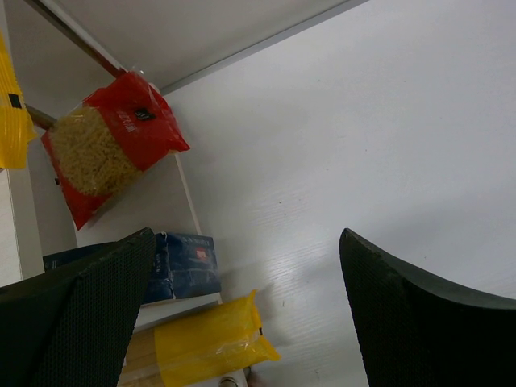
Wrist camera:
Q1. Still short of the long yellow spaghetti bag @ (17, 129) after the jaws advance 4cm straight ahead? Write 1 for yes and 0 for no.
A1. 1

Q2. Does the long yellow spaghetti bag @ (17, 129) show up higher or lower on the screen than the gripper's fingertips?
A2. Higher

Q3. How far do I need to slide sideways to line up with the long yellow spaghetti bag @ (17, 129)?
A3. Left: 133mm

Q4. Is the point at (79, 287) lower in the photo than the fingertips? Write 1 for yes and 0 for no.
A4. 1

